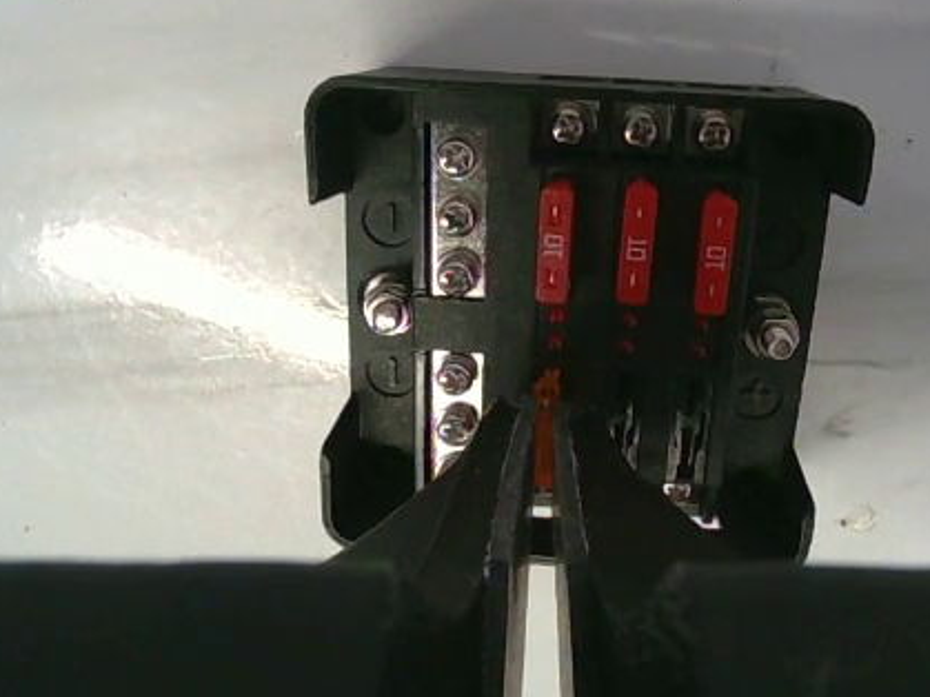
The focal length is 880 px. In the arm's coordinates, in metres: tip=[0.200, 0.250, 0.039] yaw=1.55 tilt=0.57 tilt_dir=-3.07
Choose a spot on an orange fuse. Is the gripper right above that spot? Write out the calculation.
Orange fuse: pixel (549, 398)
Going straight down, the gripper lands at: (541, 351)
Error right in the picture ≈ 0.004 m
Error up in the picture ≈ 0.005 m, ignoring height (the point only appears below the landing spot because of the viewpoint)
Picture right, in the arm's axes = (cos(yaw), sin(yaw)) = (cos(1.55), sin(1.55)) = (0.021, 1.000)
Picture up, in the arm's axes = (-sin(yaw), cos(yaw)) = (-1.000, 0.021)
Move = error right · picture right + error up · picture up = 0.004 · (0.021, 1.000) + 0.005 · (-1.000, 0.021) = (-0.005, 0.004) m
Target = tip + move = (0.200, 0.250) + (-0.005, 0.004) = (0.195, 0.254) m
Length of the move = √((-0.005)² + 0.004²) = 0.006 m
Lined up (within 0.02 m)? 0.006 < 0.02, so yes
